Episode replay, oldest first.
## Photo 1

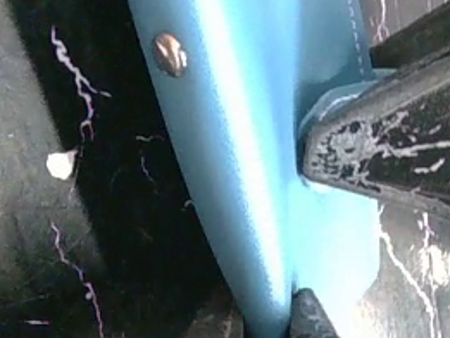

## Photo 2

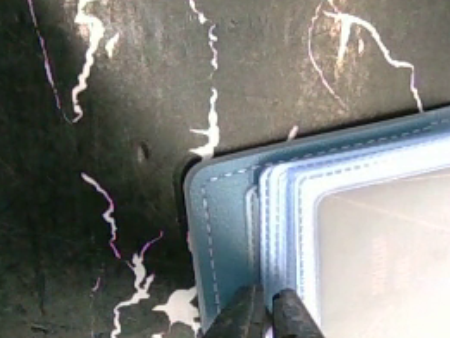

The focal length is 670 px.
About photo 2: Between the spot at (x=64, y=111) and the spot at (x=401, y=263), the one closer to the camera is the spot at (x=64, y=111).
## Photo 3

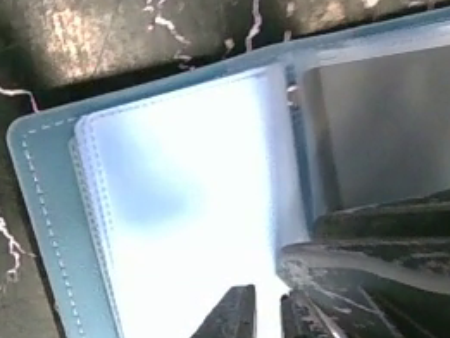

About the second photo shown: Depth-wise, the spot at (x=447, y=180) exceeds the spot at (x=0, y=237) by 2.7 cm.
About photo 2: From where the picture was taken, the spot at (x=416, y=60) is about 14.8 cm away.
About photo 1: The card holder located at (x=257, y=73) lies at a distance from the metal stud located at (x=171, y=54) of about 1.4 cm.
